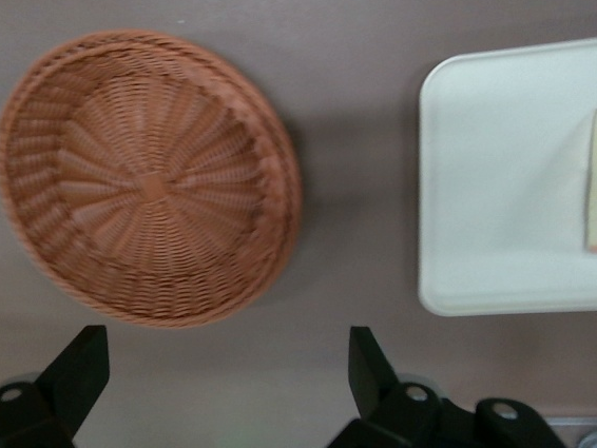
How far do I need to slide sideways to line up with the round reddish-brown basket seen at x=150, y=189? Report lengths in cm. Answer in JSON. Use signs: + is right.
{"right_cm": -10.2}
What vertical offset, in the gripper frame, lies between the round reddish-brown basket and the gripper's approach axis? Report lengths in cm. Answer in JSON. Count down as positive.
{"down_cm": -2.0}
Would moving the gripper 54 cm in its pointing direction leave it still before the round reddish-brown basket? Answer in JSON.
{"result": false}
